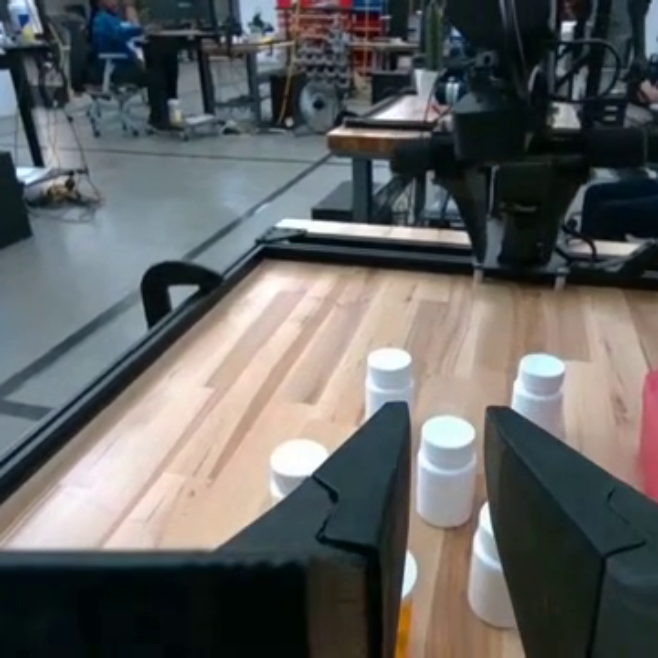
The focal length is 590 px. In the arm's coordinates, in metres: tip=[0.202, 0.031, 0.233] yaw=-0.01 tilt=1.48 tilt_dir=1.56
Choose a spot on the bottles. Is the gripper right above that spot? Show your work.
Bottles: at (448, 465)
Where the gripper would land: below the picture
Gap right in the picture ≈ 0.020 m
Gap up in the picture ≈ 0.221 m
Picture right, in the arm's axes = (cos(yaw), sin(yaw)) = (cos(-0.01), sin(-0.01)) = (1.000, -0.010)
Picture up, in the arm's axes = (-sin(yaw), cos(yaw)) = (0.010, 1.000)
Move = gap right × picture right + gap up × picture up = 0.020 × (1.000, -0.010) + 0.221 × (0.010, 1.000) = (0.022, 0.221) m
New position = tip + move = (0.202, 0.031) + (0.022, 0.221) = (0.224, 0.252) m
Distance to move = √(0.022² + 0.221²) = 0.222 m
Lined up (within 0.02 m)? 0.222 ≥ 0.02, so no
